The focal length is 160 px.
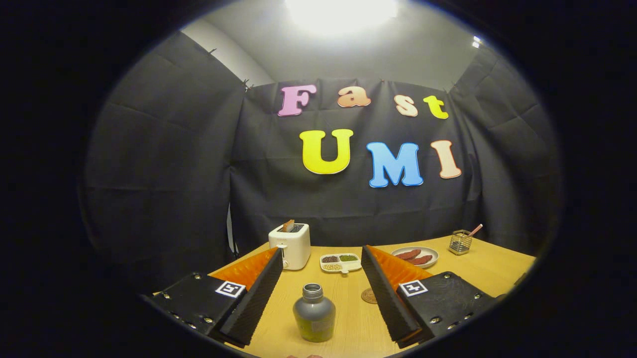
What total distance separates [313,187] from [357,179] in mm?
233

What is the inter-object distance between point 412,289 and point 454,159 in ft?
3.772

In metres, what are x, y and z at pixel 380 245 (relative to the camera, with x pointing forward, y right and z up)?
(0.715, 0.280, -0.339)

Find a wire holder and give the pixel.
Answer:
[461, 242]

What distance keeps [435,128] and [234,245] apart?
62.68 inches

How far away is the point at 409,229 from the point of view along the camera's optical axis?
0.795 m

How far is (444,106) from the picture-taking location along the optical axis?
87.6 centimetres

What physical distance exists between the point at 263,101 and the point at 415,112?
106.5 cm

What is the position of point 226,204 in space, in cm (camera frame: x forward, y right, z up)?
(81.4, -56.0, -12.2)

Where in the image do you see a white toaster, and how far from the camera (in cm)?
(290,246), 48.9 cm

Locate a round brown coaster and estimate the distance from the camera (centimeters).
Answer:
(369,296), 31.5 centimeters

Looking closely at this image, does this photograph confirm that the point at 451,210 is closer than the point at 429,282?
No

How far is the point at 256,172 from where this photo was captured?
2.889ft

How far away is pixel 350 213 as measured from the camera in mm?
828

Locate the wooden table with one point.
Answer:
[348,323]

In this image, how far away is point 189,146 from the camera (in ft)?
1.917

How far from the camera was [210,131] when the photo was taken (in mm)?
713

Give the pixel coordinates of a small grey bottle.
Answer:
(313,313)

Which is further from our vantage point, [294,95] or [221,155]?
[294,95]

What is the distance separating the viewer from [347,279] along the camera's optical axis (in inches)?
17.16

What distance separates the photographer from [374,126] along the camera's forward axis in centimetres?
88.5

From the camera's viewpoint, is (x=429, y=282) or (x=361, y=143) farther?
(x=361, y=143)
